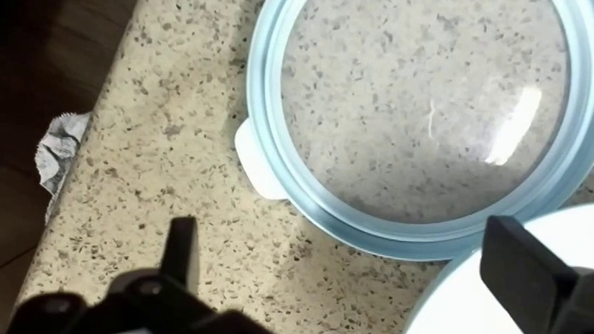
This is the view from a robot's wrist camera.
Prompt: For this image, determine the depth of the table @ 170,172. Answer in a sentence.
Response: It's roughly 28.7 cm from the lens.

Prompt: What's the distance to the point at 1,153 from the camera position? Tell me briefly.
Response: Somewhere near 108.4 cm.

Prompt: Between the point at 486,241 and the point at 593,244, which is at greater depth? Answer in a sentence.
Response: The point at 593,244 is more distant.

Prompt: Is the point at 54,145 more than 15 cm from where the picture was taken? (yes/no)
Response: Yes.

Prompt: distance camera the point at 422,167
Answer in a sentence.
Response: The depth is 29.7 cm.

Prompt: Is it more than 60 cm from the camera to the point at 310,259? (yes/no)
Response: No.

Prompt: Measure the straight-line distance from the point at 486,241 to the table @ 170,172. Answer in a sentence.
Response: The distance is about 17.8 cm.

Prompt: Find the real distance, not the image one, between the point at 422,167 and the point at 310,259. Tell me briefly.
Response: About 8.0 cm, straight-line.

